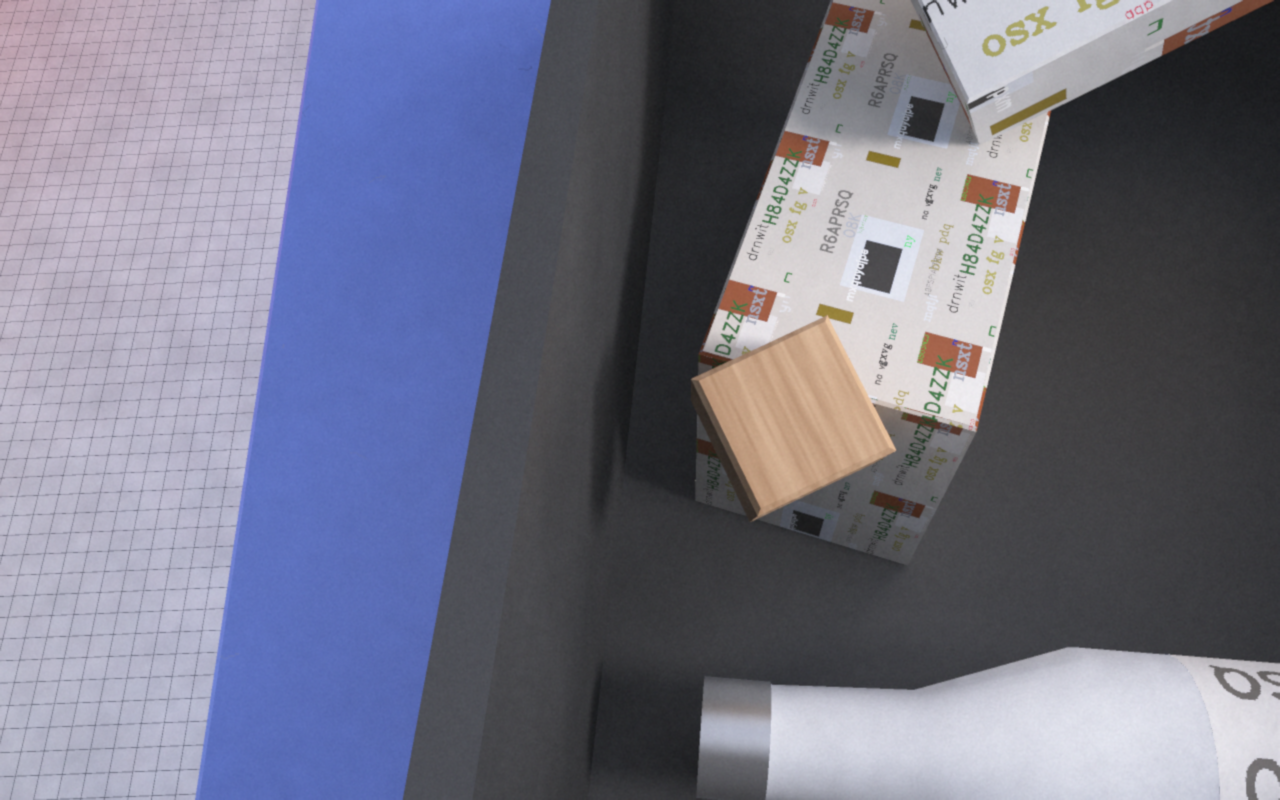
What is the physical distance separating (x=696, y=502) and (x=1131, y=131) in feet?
0.724

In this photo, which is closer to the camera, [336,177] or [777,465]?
[777,465]

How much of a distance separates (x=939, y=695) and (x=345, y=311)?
236mm

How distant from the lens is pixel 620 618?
333 millimetres

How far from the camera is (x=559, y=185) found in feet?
0.653

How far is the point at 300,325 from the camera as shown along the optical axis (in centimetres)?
39.0

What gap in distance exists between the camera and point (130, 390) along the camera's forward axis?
1.092m

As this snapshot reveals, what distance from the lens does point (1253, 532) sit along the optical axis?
1.111 feet

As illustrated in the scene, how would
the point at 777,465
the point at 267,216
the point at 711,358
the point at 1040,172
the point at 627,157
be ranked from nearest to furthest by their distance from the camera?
1. the point at 777,465
2. the point at 711,358
3. the point at 627,157
4. the point at 1040,172
5. the point at 267,216

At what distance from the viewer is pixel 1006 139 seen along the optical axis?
29.8cm

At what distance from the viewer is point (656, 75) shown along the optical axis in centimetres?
37.8

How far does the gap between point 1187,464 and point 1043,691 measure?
123 millimetres

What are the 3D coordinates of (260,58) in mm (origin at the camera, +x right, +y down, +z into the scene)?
(-442, -398, 1299)

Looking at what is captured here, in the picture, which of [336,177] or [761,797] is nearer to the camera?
[761,797]

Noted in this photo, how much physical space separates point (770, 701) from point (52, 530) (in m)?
0.941

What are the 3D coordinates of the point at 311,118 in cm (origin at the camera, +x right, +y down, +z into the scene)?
(-12.8, -11.0, 43.5)

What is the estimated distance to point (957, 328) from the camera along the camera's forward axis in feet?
0.887

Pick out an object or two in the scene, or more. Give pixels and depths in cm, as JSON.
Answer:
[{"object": "box", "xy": [883, 265], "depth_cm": 28.0}]
